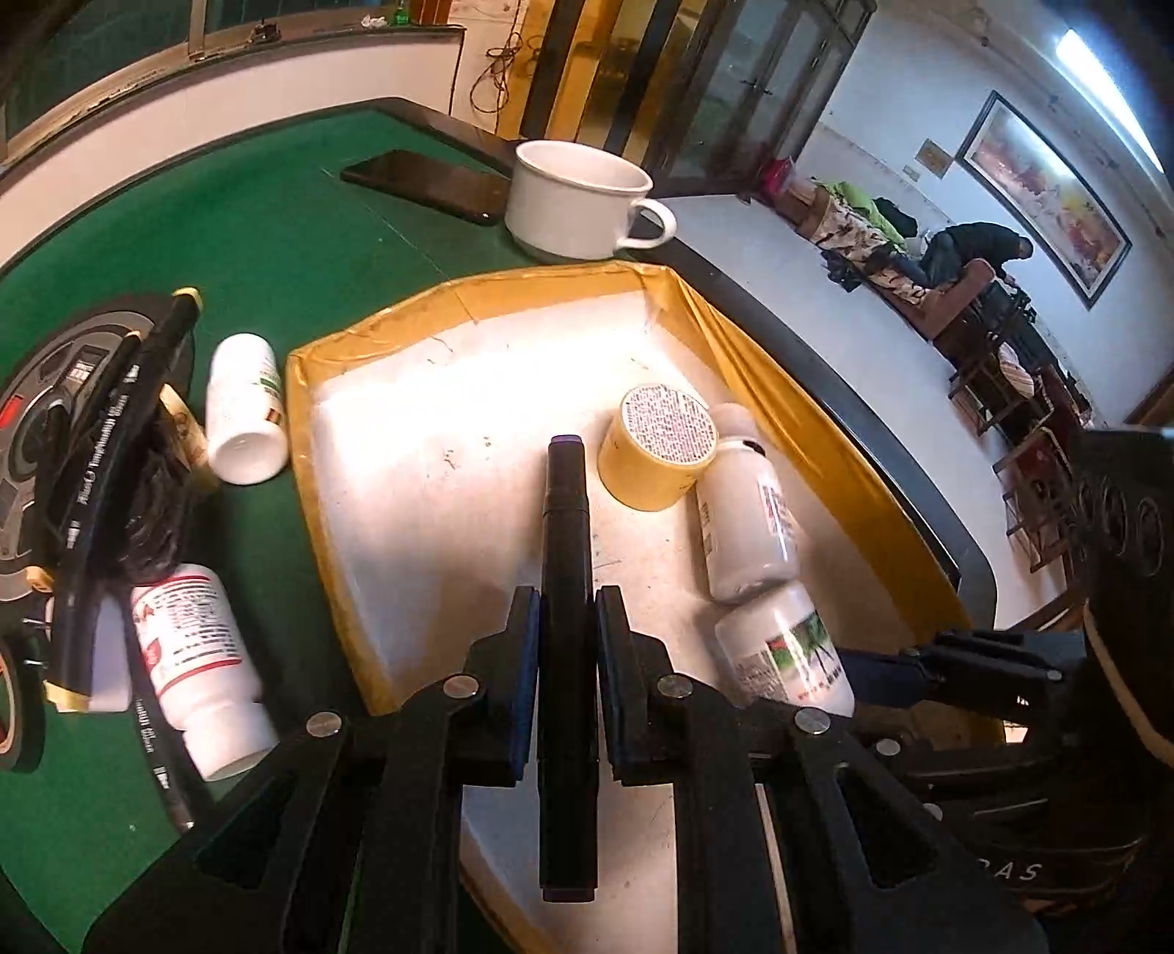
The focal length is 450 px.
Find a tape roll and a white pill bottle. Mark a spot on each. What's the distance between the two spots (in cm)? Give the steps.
Tape roll: pixel (662, 435), depth ~ 16.2 cm
White pill bottle: pixel (748, 531), depth ~ 15.2 cm
Gap across the image ~ 4.6 cm
Depth gap = 16.2 - 15.2 = 1.0 cm
Straight-line distance = sqrt(gap across the image**2 + depth gap**2) = sqrt(4.6**2 + 1.0**2) = 4.7 cm
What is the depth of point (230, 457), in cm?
13.2
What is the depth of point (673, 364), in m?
0.223
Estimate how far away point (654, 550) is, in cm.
17.0
